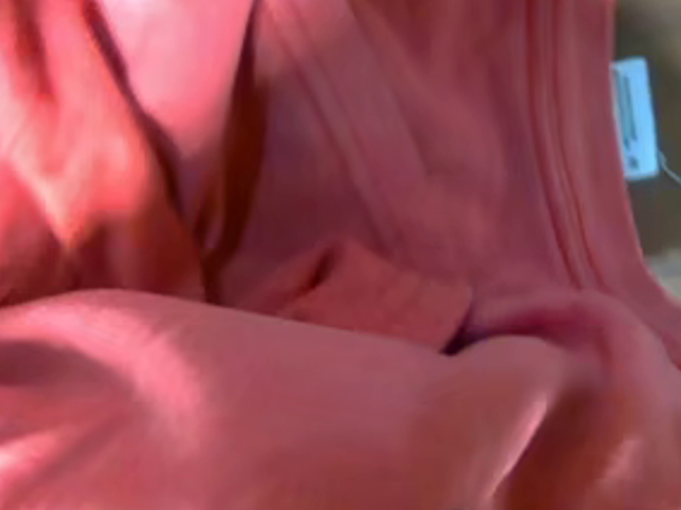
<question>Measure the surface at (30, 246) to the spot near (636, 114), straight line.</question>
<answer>Approx. 168 millimeters.</answer>
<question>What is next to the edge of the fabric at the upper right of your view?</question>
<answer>A small pale tag with dark markings is next to the fabric's edge.</answer>
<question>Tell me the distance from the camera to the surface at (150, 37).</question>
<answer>Approx. 199 millimeters.</answer>
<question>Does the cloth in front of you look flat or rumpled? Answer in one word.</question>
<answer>Rumpled</answer>
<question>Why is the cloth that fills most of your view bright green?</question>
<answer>The cloth isn't green; it is pinkish red.</answer>
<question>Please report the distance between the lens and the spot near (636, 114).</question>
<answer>Approx. 208 millimeters.</answer>
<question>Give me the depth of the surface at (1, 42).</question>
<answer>Approx. 207 millimeters.</answer>
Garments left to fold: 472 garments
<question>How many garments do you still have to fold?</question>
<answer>472 garments</answer>
